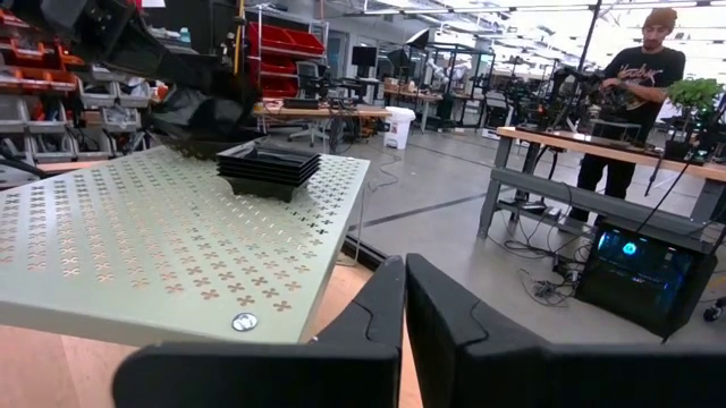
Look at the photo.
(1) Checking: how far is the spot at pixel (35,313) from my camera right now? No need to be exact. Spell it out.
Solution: Fourteen centimetres
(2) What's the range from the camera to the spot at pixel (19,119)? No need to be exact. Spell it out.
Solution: One hundred sixty-four centimetres
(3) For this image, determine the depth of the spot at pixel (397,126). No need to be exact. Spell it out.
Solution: Four hundred fifty-nine centimetres
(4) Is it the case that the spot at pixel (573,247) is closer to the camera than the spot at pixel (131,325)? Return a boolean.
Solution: False
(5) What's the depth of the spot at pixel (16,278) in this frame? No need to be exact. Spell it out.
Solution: Fifteen centimetres
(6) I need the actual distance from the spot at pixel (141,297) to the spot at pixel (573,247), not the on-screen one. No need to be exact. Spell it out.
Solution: Three hundred ten centimetres
